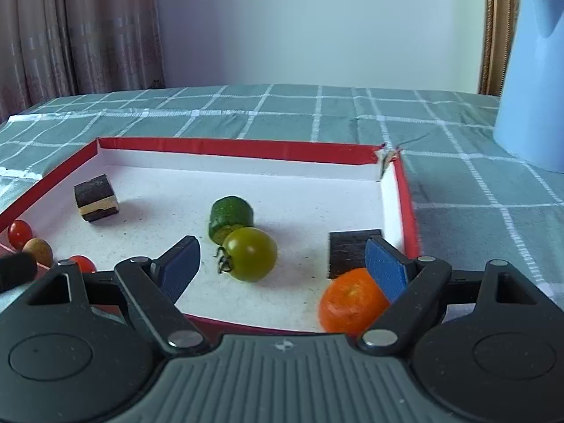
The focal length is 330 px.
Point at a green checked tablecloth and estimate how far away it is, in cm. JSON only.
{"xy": [508, 221], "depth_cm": 23.9}
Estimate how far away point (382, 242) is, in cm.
12.3
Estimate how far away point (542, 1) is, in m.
0.257
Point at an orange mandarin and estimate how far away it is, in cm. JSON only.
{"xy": [351, 301], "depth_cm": 15.0}
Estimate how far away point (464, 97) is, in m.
0.566
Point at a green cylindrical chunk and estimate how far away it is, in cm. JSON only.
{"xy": [230, 216], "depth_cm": 22.4}
